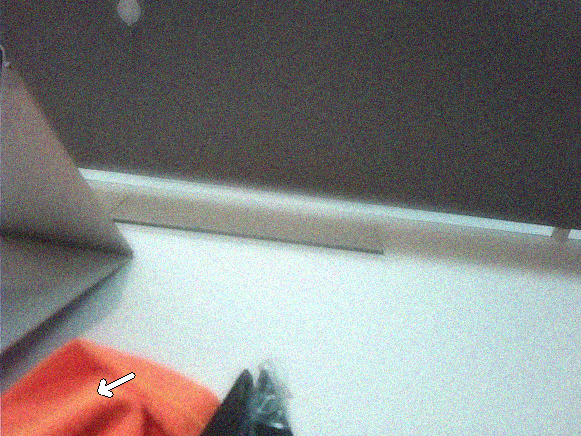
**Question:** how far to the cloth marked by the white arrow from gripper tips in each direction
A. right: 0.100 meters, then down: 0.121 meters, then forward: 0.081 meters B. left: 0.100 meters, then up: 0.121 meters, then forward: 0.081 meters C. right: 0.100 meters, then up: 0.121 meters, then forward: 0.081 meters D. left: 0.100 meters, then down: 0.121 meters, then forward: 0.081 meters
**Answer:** D

